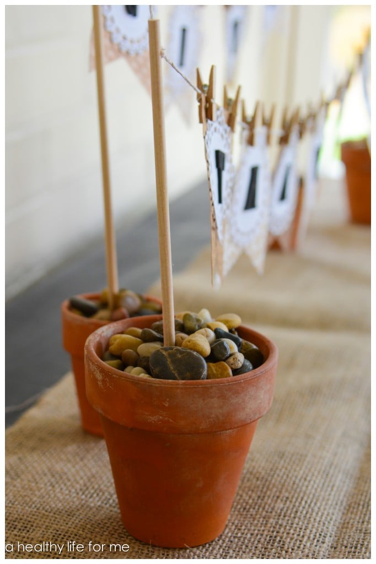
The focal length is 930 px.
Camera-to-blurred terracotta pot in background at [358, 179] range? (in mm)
~1194 mm
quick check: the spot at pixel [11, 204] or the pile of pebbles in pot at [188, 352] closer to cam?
the pile of pebbles in pot at [188, 352]
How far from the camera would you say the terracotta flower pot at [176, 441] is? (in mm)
~524 mm
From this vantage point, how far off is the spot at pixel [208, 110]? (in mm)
~575 mm
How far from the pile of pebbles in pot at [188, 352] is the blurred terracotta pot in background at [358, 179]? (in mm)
~722 mm
